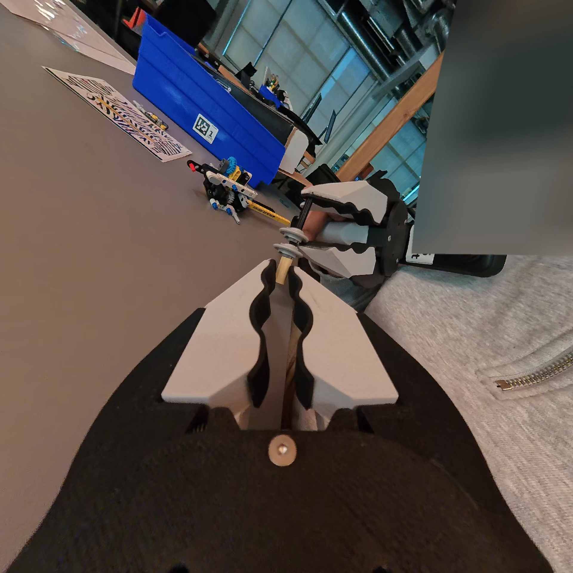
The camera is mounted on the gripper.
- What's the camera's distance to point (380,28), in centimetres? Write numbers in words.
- three hundred ninety-six centimetres
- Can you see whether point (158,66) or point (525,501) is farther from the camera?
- point (158,66)
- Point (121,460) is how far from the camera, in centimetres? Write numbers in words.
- five centimetres
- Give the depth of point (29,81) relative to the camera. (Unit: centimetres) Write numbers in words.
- twenty-four centimetres
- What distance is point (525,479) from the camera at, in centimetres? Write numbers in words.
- eleven centimetres
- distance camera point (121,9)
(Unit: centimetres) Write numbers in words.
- one hundred sixty-six centimetres
